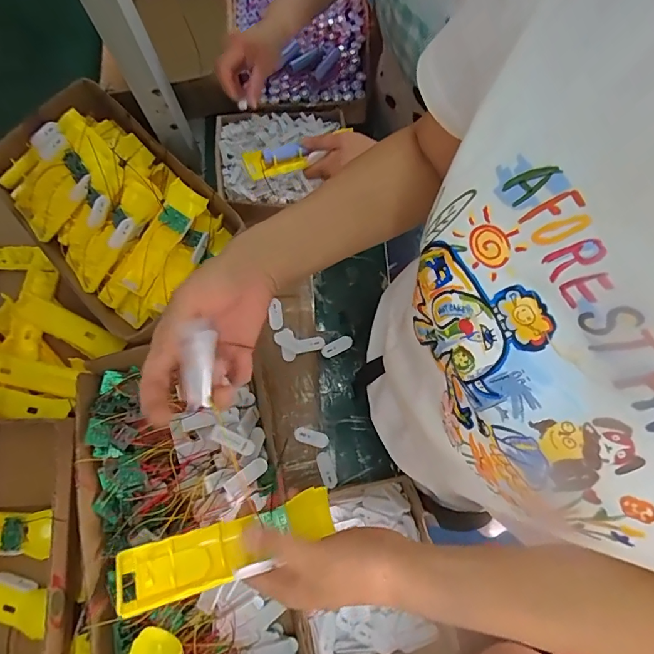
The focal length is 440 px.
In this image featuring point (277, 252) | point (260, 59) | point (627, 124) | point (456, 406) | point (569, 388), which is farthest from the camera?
point (260, 59)

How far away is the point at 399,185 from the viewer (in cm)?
38.8

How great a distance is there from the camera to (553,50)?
0.640 ft

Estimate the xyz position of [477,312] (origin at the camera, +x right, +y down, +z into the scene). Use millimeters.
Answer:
(84, -8, 245)

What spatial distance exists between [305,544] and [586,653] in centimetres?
19.0

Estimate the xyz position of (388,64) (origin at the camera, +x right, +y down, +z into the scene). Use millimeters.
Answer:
(92, -391, 655)

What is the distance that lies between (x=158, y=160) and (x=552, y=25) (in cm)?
57.3

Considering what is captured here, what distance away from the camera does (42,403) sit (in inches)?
22.62

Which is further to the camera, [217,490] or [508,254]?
[217,490]

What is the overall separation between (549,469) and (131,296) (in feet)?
1.765

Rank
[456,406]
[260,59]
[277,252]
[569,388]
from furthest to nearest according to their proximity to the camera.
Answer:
1. [260,59]
2. [277,252]
3. [456,406]
4. [569,388]

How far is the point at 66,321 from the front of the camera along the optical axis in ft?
2.038

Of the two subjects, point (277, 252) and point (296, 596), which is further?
point (277, 252)

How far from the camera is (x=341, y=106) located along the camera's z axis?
2.216ft

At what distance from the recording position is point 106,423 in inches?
20.99

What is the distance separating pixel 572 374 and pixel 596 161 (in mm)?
96

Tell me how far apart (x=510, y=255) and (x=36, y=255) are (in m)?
0.690

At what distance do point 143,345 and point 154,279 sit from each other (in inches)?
3.56

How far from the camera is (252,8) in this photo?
2.287 feet

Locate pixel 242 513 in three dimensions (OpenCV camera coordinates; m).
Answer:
(-0.067, 0.148, 0.347)

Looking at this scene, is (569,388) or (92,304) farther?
(92,304)

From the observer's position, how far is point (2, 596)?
48.9 centimetres

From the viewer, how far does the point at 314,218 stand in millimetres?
376
